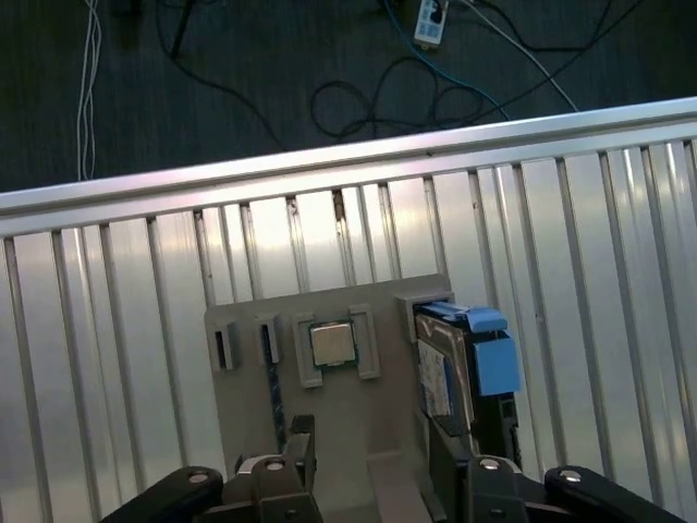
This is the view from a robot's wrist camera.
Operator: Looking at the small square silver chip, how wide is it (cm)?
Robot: 3.2 centimeters.
